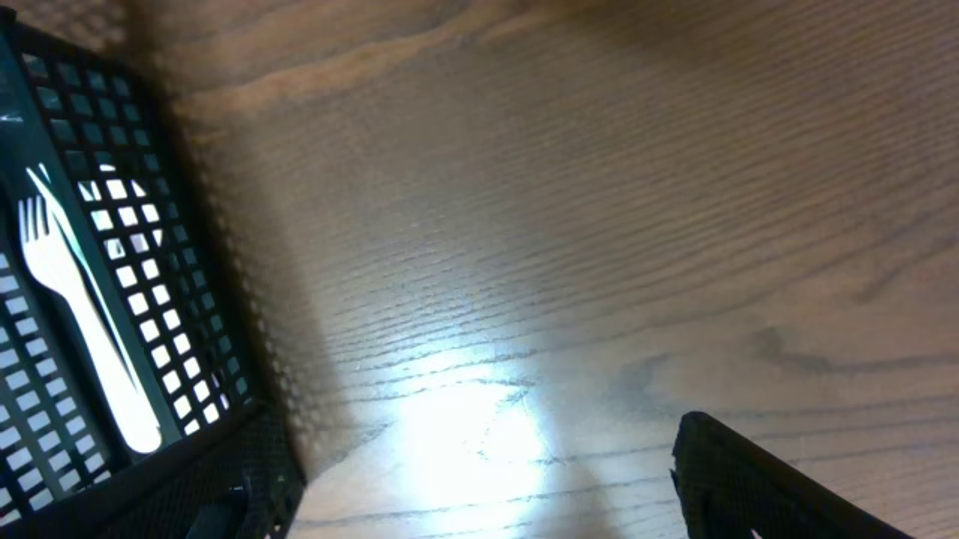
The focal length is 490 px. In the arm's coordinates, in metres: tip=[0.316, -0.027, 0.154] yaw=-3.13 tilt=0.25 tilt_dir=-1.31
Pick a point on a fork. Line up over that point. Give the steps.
Fork: at (51, 264)
Where the gripper would land: (495, 274)
Gap right in the image ≈ -0.244 m
Gap up in the image ≈ 0.002 m
Image right, in the arm's axes = (cos(yaw), sin(yaw)) = (cos(-3.13), sin(-3.13)) = (-1.000, -0.012)
Image up, in the arm's axes = (-sin(yaw), cos(yaw)) = (0.012, -1.000)
Move = gap right × image right + gap up × image up = -0.244 × (-1.000, -0.012) + 0.002 × (0.012, -1.000) = (0.244, 0.001) m
Target = tip + move = (0.316, -0.027) + (0.244, 0.001) = (0.560, -0.026) m
Distance to move = √(0.244² + 0.001²) = 0.244 m
Lined up before moving (within 0.02 m)? 0.244 ≥ 0.02, so no
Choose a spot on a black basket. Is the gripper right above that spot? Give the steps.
Black basket: at (87, 154)
Where the gripper would land: (495, 274)
Gap right in the image ≈ -0.164 m
Gap up in the image ≈ 0.059 m
Image right, in the arm's axes = (cos(yaw), sin(yaw)) = (cos(-3.13), sin(-3.13)) = (-1.000, -0.012)
Image up, in the arm's axes = (-sin(yaw), cos(yaw)) = (0.012, -1.000)
Move = gap right × image right + gap up × image up = -0.164 × (-1.000, -0.012) + 0.059 × (0.012, -1.000) = (0.165, -0.057) m
Target = tip + move = (0.316, -0.027) + (0.165, -0.057) = (0.481, -0.084) m
Distance to move = √(0.165² + (-0.057)²) = 0.175 m
Lined up (within 0.02 m)? 0.175 ≥ 0.02, so no
